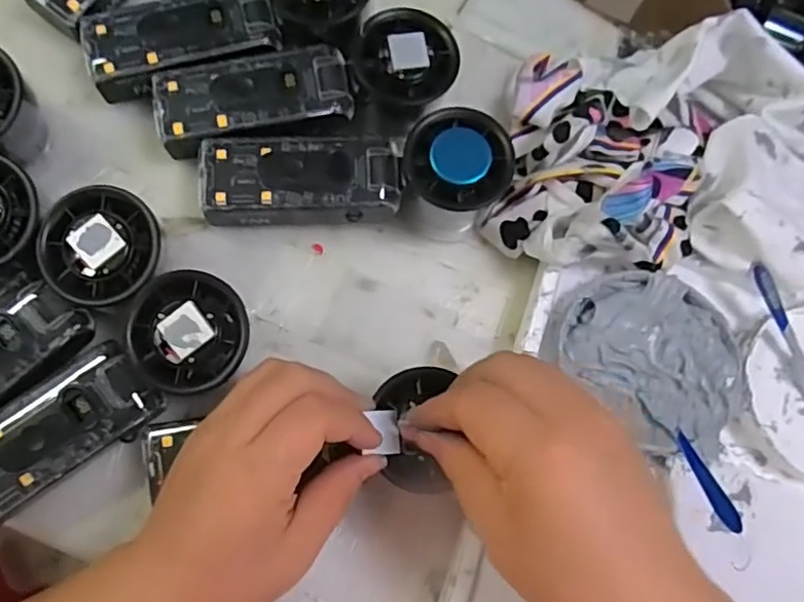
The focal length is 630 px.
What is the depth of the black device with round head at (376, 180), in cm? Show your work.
Endpoints: (199, 172), (513, 172)
Actual size ≈ 17.7 cm
Size in pixels = 513 - 199 = 314 px
Distance = focal length · actual size / size in pixels = 630 · 17.7 / 314 = 35.5 cm
